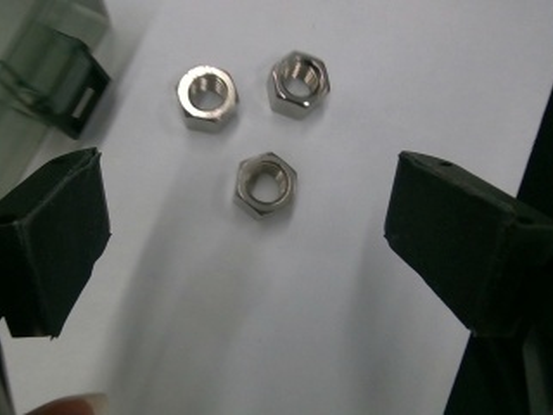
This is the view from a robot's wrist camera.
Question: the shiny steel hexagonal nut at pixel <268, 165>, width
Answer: 0.024 m wide.

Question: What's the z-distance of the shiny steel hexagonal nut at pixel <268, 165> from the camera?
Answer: I'd estimate 0.137 m.

